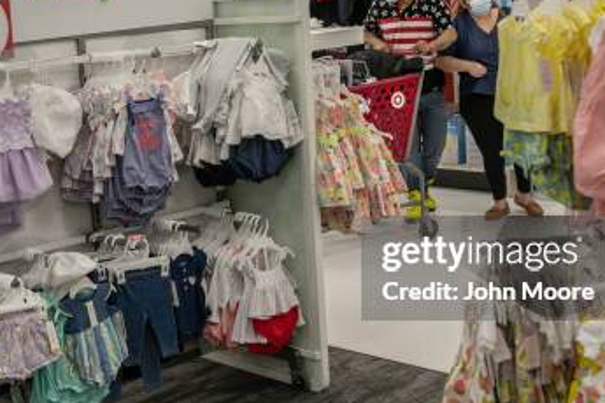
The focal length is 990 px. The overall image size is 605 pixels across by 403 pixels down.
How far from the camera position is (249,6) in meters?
4.31

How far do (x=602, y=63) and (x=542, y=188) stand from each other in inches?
20.3

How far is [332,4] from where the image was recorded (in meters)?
9.21

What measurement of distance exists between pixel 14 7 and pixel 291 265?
5.22 feet

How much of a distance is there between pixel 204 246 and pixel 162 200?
0.39m

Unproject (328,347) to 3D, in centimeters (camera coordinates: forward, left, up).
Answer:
(479, -12, -70)

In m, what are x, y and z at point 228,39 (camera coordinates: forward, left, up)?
(4.19, 0.32, 0.69)

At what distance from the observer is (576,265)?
2.58 m

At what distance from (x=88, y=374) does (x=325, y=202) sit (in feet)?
4.28

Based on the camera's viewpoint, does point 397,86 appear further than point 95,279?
Yes

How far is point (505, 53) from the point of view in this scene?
3108 mm

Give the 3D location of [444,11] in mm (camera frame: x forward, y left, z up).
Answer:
(6487, -937, 1255)

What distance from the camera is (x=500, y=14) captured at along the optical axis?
6772 mm

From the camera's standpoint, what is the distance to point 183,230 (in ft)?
14.1

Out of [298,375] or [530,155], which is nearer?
[530,155]

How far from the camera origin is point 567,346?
8.11 feet

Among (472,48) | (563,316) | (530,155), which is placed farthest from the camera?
(472,48)

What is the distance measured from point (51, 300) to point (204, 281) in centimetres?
73

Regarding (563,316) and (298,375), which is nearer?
(563,316)

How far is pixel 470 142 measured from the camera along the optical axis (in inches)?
316

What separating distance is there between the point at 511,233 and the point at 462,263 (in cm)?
17

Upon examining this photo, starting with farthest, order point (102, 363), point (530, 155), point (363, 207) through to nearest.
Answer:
1. point (363, 207)
2. point (102, 363)
3. point (530, 155)

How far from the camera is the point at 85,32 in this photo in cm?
402
